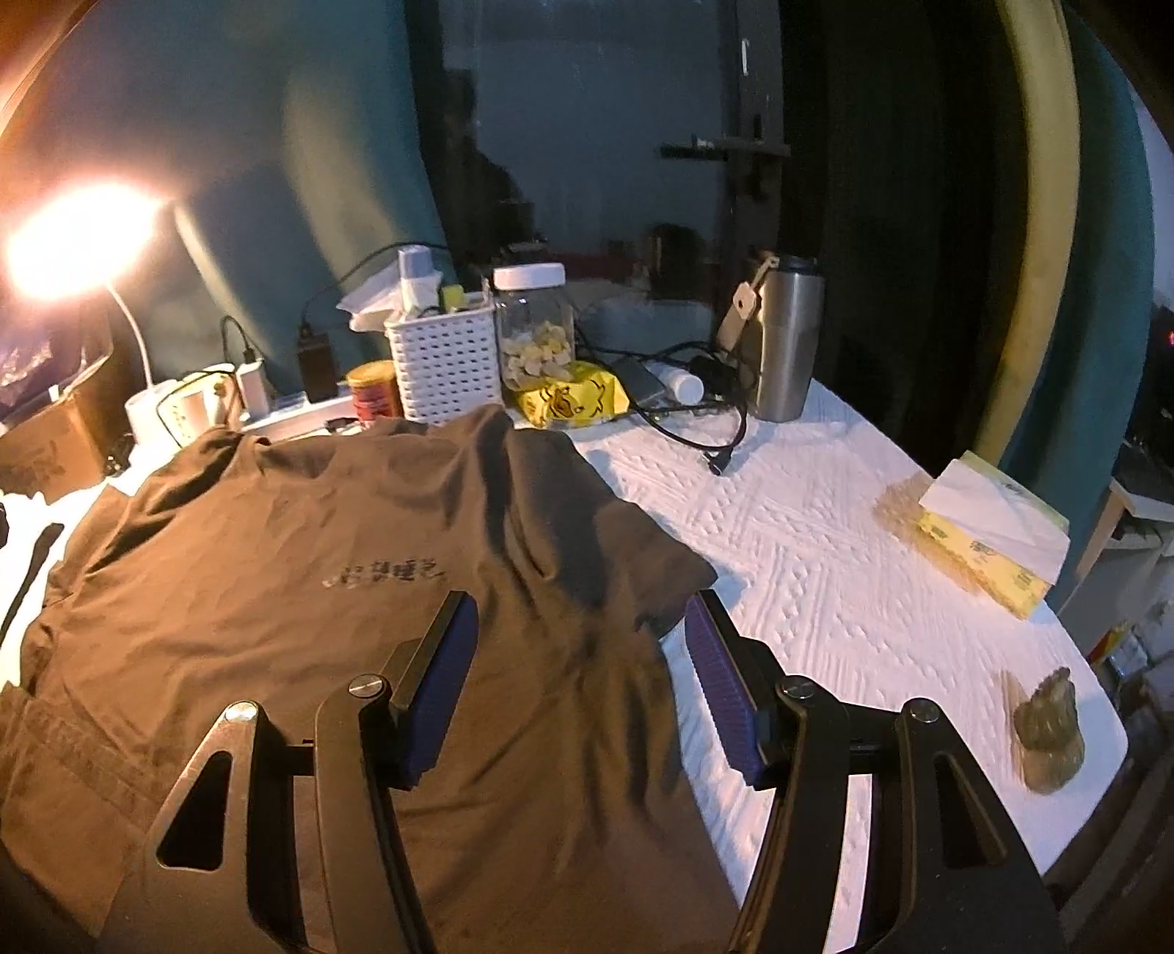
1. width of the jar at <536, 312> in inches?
My estimate is 2.7 in.
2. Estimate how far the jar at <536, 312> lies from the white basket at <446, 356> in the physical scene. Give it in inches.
It comes to 3.5 in.
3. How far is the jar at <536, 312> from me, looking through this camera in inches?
About 15.1 in from the camera.
